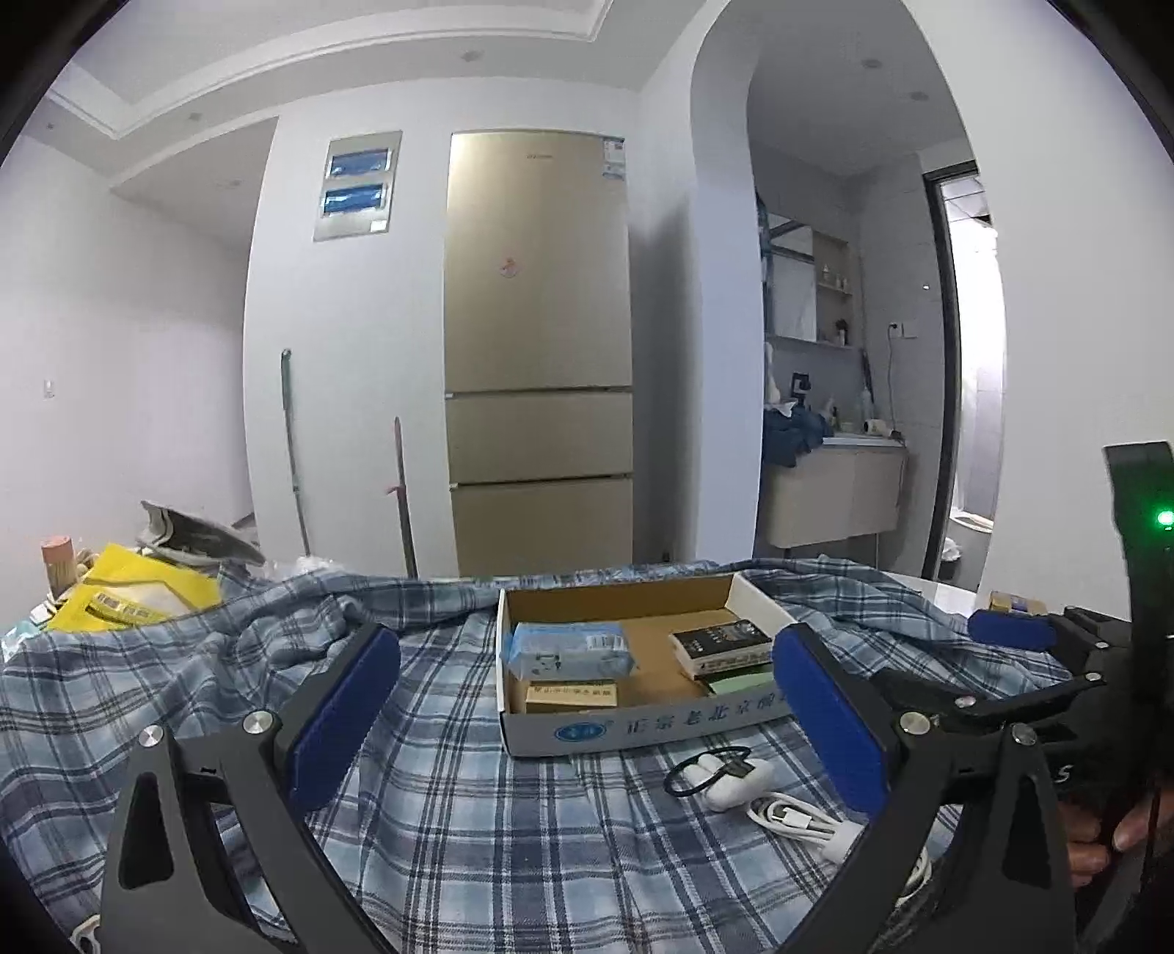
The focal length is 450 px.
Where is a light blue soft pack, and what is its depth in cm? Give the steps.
Location: (544, 650)
Endpoints: (505, 652), (629, 651)
Size in the image = √((629 - 505)² + (652 - 651)²) = 124 px
Physical size ≈ 7.8 cm
Distance = focal length × physical size / size in the image = 450 × 7.8 / 124 = 28.3 cm
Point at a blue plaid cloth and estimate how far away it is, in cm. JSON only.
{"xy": [462, 846], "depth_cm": 17.9}
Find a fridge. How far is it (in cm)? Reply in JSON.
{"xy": [536, 246], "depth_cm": 111.3}
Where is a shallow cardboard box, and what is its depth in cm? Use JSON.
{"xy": [698, 604], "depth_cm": 45.1}
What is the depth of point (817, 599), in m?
0.452
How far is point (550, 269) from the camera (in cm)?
113.7
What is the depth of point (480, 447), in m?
1.207
